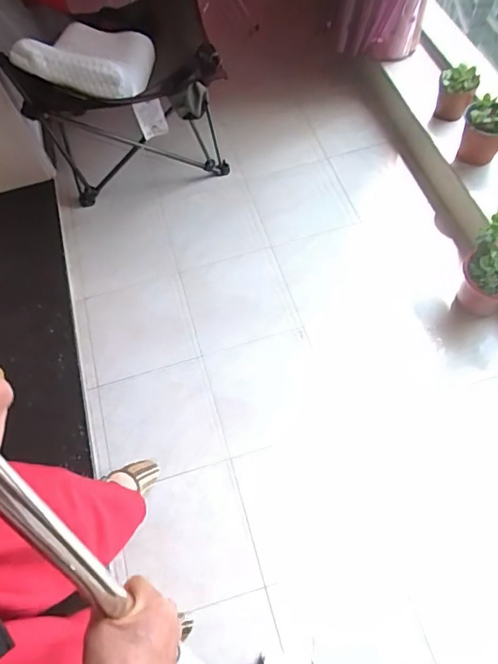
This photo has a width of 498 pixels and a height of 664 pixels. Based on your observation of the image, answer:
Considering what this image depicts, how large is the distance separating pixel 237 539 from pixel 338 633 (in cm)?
29.1

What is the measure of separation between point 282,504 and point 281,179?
1086 mm

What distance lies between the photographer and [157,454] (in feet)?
4.064

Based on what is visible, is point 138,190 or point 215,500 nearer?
point 215,500

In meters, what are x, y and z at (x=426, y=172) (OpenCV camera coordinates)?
(0.569, -0.511, 1.543)

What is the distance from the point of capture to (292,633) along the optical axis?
104.1 centimetres

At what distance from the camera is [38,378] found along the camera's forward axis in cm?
128.7

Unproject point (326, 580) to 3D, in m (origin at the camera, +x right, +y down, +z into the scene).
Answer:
(0.178, 0.573, 1.111)

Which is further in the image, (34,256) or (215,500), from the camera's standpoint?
(34,256)

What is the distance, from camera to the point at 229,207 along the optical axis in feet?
5.330

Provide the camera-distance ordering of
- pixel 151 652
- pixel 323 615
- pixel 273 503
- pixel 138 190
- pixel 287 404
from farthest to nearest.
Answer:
pixel 138 190 → pixel 287 404 → pixel 273 503 → pixel 323 615 → pixel 151 652

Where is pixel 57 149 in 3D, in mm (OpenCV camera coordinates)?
(-574, -548, 1445)

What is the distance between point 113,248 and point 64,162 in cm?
29.4

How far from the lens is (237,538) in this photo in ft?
3.754

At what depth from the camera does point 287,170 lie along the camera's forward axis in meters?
1.715

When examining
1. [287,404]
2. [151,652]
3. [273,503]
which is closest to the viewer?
[151,652]

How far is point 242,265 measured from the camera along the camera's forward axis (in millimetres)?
1513

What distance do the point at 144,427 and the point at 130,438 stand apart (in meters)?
0.045

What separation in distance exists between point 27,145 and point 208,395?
92.9 centimetres

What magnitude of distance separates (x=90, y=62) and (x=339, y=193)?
0.833 meters

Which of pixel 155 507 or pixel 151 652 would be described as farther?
pixel 155 507

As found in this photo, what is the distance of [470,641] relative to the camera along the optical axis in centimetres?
104.8

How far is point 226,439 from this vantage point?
125.3 cm
